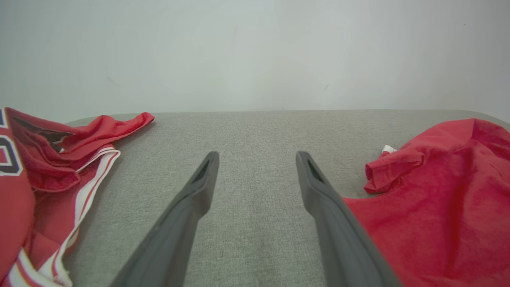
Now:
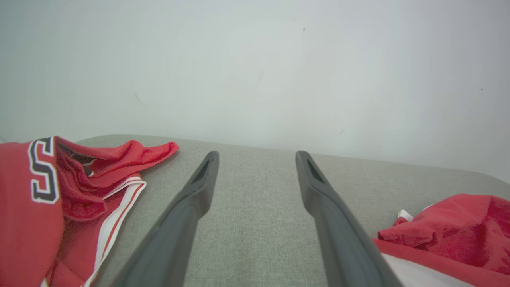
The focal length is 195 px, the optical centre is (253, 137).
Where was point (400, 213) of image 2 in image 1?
[384, 148]
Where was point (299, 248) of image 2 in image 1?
[282, 190]
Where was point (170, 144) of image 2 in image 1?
[144, 115]
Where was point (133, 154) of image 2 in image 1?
[105, 128]
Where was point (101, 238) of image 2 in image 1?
[77, 206]
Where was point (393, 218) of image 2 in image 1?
[377, 154]
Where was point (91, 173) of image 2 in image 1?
[62, 149]
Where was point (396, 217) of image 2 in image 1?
[380, 153]
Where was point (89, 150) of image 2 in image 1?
[53, 124]
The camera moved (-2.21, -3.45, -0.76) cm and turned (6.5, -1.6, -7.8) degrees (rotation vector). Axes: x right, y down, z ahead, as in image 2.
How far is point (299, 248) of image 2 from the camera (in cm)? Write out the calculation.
Match in image 1: (282, 190)
Lens distortion: small
Corrected for the turn = (282, 190) rotated by (-6.5, 1.6, 7.8) degrees = (279, 219)
Disparity in y = 219 − 248 = -29 px
Pixels from centre = 219 − 137 = 82 px
Depth = (focal length × move down − pixels from centre × move ahead) / disparity = (195 × (-3.45) − 82 × (-0.76)) / (-29) = (-672.75 − (-62.32)) / (-29) = -610.43 / (-29) = 21.0 cm
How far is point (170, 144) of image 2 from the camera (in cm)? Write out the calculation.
Match in image 1: (144, 115)
Lens distortion: small
Corrected for the turn = (144, 115) rotated by (-6.5, 1.6, 7.8) degrees = (154, 123)
Disparity in y = 123 − 144 = -21 px
Pixels from centre = 123 − 137 = -14 px
Depth = (focal length × move down − pixels from centre × move ahead) / disparity = (195 × (-3.45) − (-14) × (-0.76)) / (-21) = (-672.75 − 10.64) / (-21) = -683.39 / (-21) = 32.5 cm
